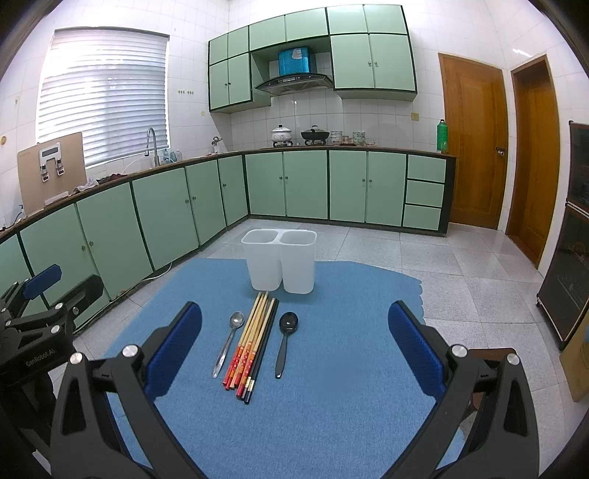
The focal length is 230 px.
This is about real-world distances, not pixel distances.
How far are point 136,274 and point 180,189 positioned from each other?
71.8cm

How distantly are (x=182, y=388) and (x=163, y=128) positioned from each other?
2.355 metres

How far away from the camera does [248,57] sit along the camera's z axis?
1.838 meters

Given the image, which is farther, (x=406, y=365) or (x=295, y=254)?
(x=295, y=254)

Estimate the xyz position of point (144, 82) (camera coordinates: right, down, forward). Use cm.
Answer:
(-144.7, -153.2, 138.7)

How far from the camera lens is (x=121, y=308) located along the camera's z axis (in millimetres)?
1106

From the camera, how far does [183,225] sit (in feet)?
5.356

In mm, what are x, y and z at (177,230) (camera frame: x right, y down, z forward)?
(-913, -91, 1584)

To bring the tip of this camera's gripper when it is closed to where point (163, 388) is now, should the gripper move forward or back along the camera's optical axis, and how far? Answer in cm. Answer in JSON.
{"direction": "back", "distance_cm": 6.6}

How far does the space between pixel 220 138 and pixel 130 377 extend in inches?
118.89

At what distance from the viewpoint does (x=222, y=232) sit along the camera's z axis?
7.233 feet

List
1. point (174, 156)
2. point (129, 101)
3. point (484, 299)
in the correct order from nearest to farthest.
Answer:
point (484, 299) → point (129, 101) → point (174, 156)

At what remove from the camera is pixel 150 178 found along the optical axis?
1.292 m

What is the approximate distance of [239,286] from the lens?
51.8 centimetres

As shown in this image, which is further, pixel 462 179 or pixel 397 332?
pixel 462 179

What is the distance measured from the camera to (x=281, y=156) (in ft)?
7.003

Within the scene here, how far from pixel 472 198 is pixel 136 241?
322.7 centimetres

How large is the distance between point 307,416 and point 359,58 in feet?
7.784

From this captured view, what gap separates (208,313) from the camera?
1.412 feet

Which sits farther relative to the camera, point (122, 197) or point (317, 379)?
point (122, 197)

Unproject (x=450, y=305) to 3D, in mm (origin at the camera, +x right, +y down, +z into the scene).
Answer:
(889, 366, 1037)

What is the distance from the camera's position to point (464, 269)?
1326 millimetres

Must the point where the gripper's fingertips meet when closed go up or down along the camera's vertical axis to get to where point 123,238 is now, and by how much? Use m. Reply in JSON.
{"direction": "up", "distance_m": 0.056}

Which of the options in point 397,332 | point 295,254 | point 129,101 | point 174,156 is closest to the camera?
point 397,332

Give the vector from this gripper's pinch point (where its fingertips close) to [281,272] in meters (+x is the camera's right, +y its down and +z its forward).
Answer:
(-0.032, 0.031, 0.361)

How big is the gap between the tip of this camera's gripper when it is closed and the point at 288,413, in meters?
0.222

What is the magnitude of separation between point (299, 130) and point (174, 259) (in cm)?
195.7
